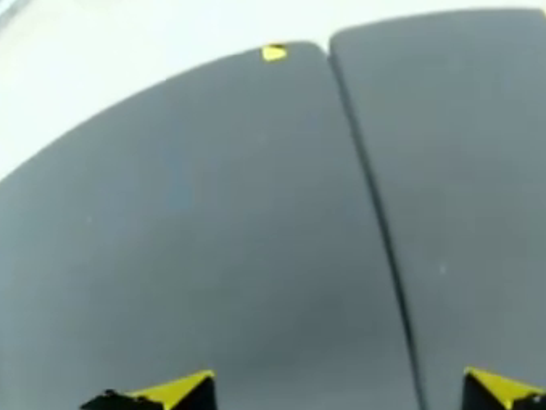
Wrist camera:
The point at (157, 161) and the point at (361, 229): which one is nearer to the camera?
The point at (361, 229).
Where along the depth axis is the point at (160, 365), counting from the camera?
23.4 cm.
I'm wondering how far the point at (132, 129) is from the point at (103, 200).
6.5 cm.
quick q: the point at (103, 200) under 20 cm from the cam?
No.
Need depth of the point at (119, 240) from the camera.
26.1 cm.
